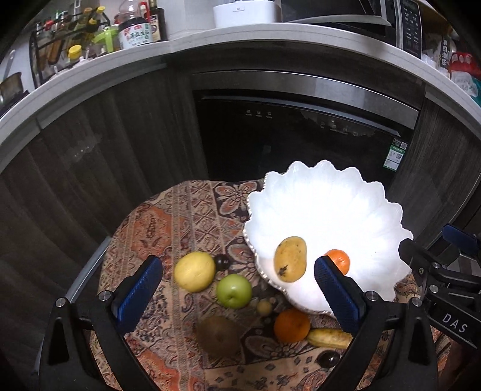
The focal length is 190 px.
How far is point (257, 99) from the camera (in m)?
0.402
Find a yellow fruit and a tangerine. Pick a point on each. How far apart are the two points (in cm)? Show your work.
Yellow fruit: pixel (194, 271), depth ≈ 22.7 cm
Tangerine: pixel (341, 261), depth ≈ 22.3 cm
Gap across the image ≈ 20.3 cm
Depth gap = 22.7 - 22.3 = 0.4 cm
Distance = √(gap across the image² + depth gap²) = √(20.3² + 0.4²) = 20.3 cm
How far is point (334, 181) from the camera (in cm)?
32.9
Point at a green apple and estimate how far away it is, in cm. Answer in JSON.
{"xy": [234, 290], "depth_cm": 21.4}
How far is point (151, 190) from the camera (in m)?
0.501
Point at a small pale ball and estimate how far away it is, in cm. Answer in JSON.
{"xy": [265, 307], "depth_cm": 21.5}
